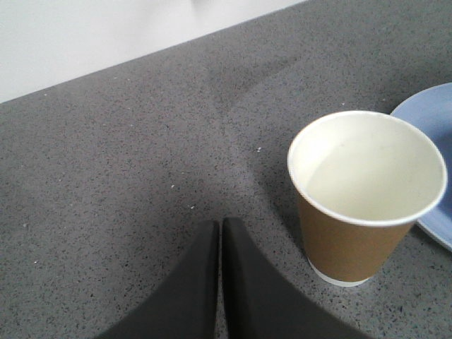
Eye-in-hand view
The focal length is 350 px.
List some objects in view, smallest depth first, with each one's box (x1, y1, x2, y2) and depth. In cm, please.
1. brown paper cup: [287, 111, 447, 287]; 26.7 cm
2. blue plate: [391, 83, 452, 251]; 37.5 cm

